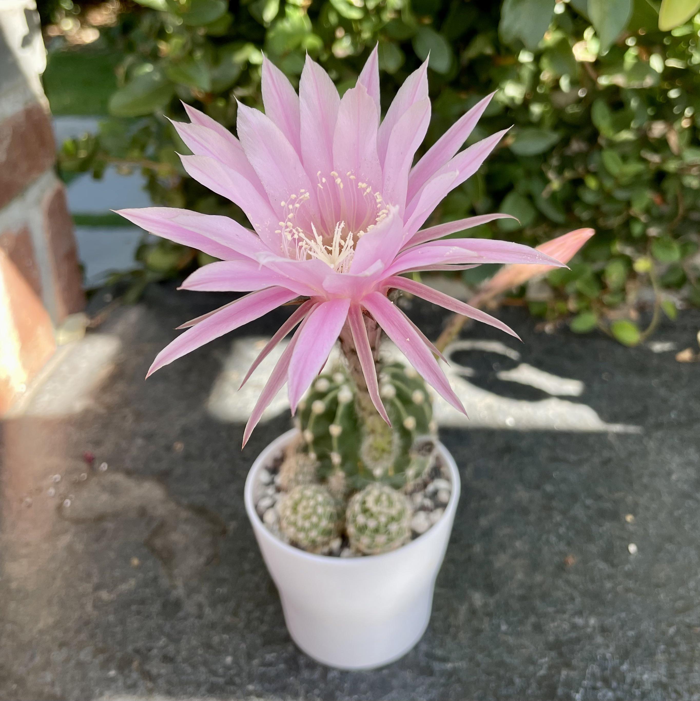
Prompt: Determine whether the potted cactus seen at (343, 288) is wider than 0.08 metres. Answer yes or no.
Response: yes

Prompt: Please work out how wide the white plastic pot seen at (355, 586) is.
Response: about 0.07 metres

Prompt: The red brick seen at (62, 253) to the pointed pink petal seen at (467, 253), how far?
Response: about 0.39 metres

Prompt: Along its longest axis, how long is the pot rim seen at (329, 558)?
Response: about 0.08 metres

